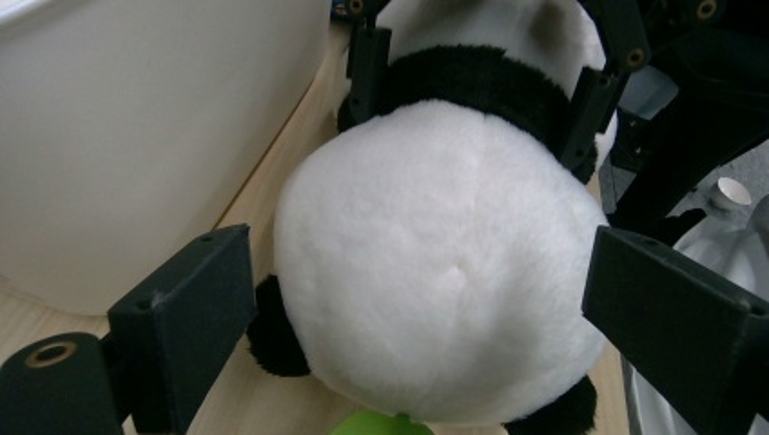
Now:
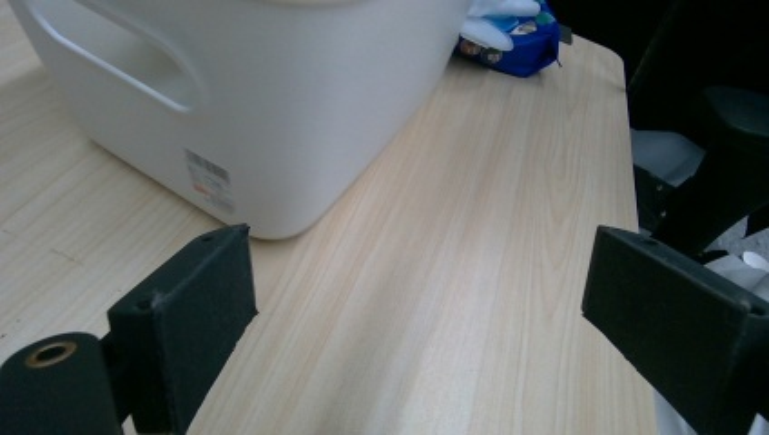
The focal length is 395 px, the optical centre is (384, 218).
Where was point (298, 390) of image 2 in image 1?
out of view
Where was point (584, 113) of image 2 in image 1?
hidden
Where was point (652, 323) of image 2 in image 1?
on the gripper
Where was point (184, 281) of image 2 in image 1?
on the gripper
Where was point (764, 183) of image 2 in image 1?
[740, 131]
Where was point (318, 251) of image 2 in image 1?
hidden
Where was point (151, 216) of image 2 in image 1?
[1, 319]
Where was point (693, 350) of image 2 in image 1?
on the gripper
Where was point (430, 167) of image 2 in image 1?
hidden
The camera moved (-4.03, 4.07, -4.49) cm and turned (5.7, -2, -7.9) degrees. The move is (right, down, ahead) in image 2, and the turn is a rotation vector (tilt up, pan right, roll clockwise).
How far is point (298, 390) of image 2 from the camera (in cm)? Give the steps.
In image 1: out of view, so can't triangulate
Estimated depth ≈ 18.9 cm
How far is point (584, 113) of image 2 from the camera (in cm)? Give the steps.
In image 1: hidden, so can't triangulate
Estimated depth ≈ 40.4 cm
